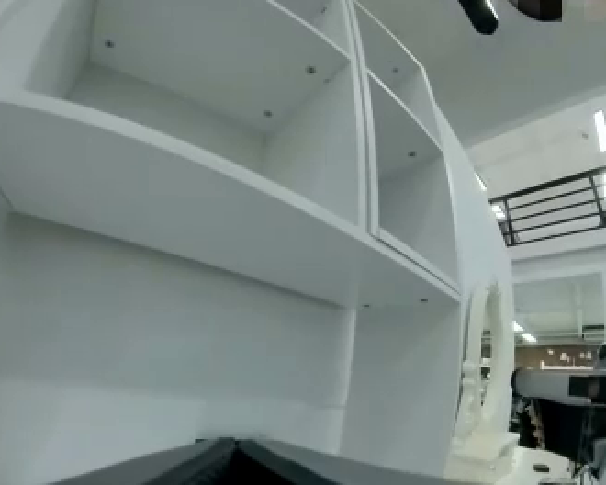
how much behind point column 318, row 147 is point column 447, row 90
Give it in cm. Tell me briefly. Answer: Point column 447, row 90 is farther by 429.2 cm.
I'd like the distance from the camera to point column 191, row 171. Give it in cm. Tell me briefly. Answer: About 21.6 cm from the camera.
Check which of point column 219, row 131 and point column 26, row 294 is farther from the camera. Tell me briefly. Answer: Point column 219, row 131 is more distant.
When you look at this picture and think about how far things are from the camera, which would you say is nearer, point column 109, row 158 or point column 46, row 92? Tell me briefly. Answer: Point column 109, row 158, by the look of it.
